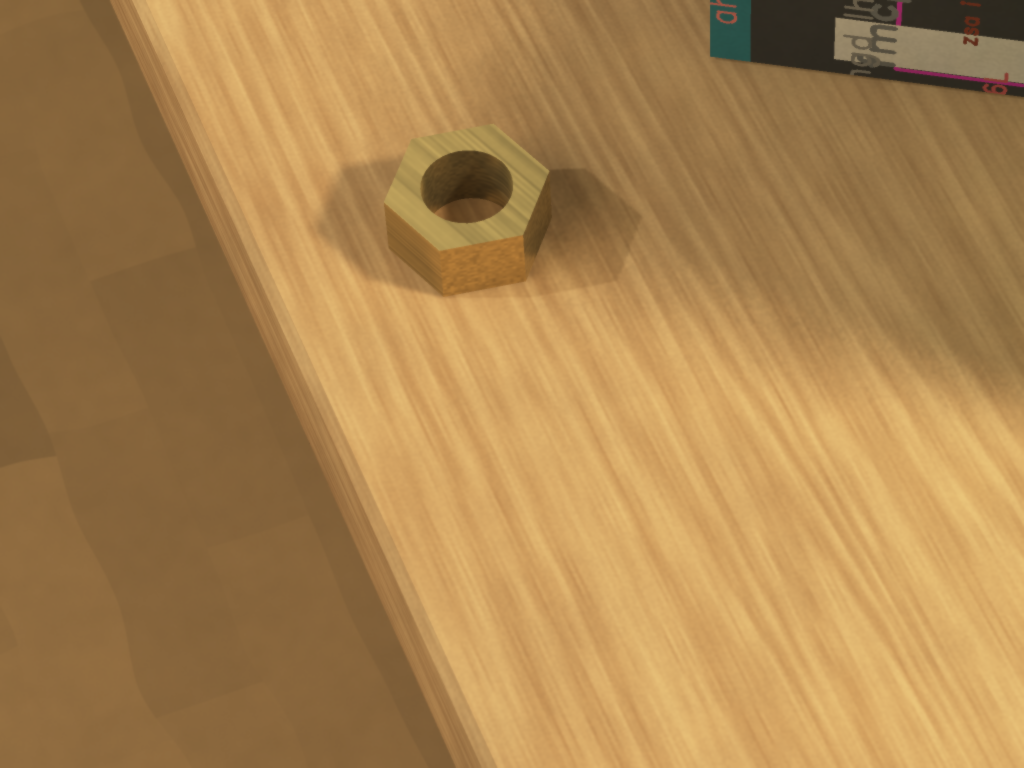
Need depth of the surface at (x=313, y=275) from the camera. I need it in millimeters.
=> around 727mm
Need depth of the surface at (x=780, y=583) from the camera. I need it in millimeters.
=> around 685mm
Need depth of the surface at (x=464, y=234) from the camera. I need it in millimeters.
=> around 713mm
Need depth of the surface at (x=385, y=693) from the camera. I need it in millimeters.
=> around 1514mm
Need depth of the nut at (x=465, y=176) from the camera. I need it in millimeters.
=> around 730mm
Need depth of the surface at (x=757, y=12) from the camera. I need it in millimeters.
=> around 739mm
I need to know: is the surface at (x=873, y=679) over 800mm from the camera?
=> no
How far is the surface at (x=216, y=57) from where the picture was taken (millimeters)?
=> around 757mm
